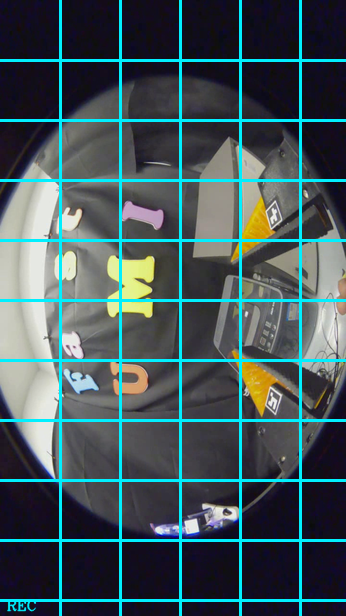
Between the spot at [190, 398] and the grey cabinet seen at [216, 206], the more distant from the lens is the spot at [190, 398].
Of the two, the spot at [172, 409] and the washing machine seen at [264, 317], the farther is the spot at [172, 409].
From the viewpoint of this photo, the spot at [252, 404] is 105 centimetres away.
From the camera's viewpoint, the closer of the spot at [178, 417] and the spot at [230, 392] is the spot at [178, 417].
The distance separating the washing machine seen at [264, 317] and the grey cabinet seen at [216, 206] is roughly 40 centimetres.
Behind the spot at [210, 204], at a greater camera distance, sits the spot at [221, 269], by 56 centimetres.
